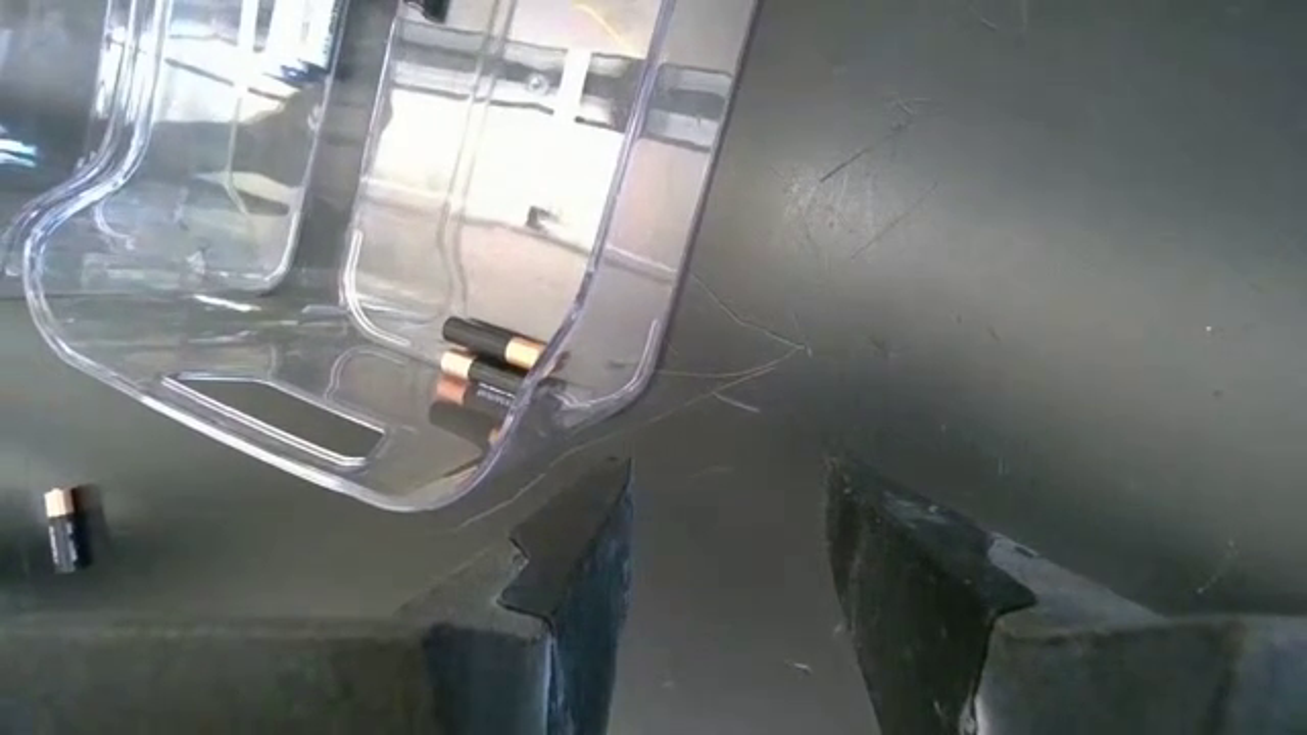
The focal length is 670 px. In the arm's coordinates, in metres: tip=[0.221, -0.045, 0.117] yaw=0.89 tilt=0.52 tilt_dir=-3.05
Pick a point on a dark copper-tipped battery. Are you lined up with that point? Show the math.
Dark copper-tipped battery: pixel (474, 335)
Where the gripper would land: (822, 427)
Gap right in the image ≈ -0.127 m
Gap up in the image ≈ 0.032 m
Image right, in the arm's axes = (cos(yaw), sin(yaw)) = (cos(0.89), sin(0.89)) = (0.629, 0.777)
Image up, in the arm's axes = (-sin(yaw), cos(yaw)) = (-0.777, 0.629)
Move = gap right × image right + gap up × image up = -0.127 × (0.629, 0.777) + 0.032 × (-0.777, 0.629) = (-0.105, -0.079) m
Target = tip + move = (0.221, -0.045) + (-0.105, -0.079) = (0.116, -0.124) m
Length of the move = √((-0.105)² + (-0.079)²) = 0.131 m
Lined up (within 0.02 m)? 0.131 ≥ 0.02, so no
